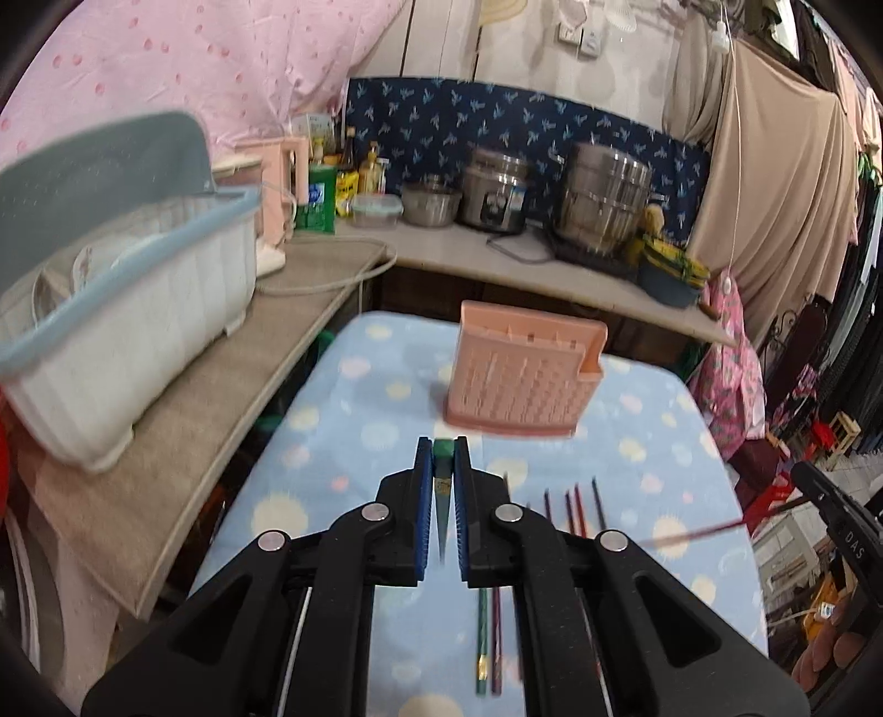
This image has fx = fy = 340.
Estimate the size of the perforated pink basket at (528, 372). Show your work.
Real span ≈ 15.9 cm
Opposite edges: (517, 434), (537, 311)
Span in pixels = √((537 − 517)² + (434 − 311)²) = 125 px
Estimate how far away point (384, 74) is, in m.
0.984
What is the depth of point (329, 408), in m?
0.418
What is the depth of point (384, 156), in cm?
116.4
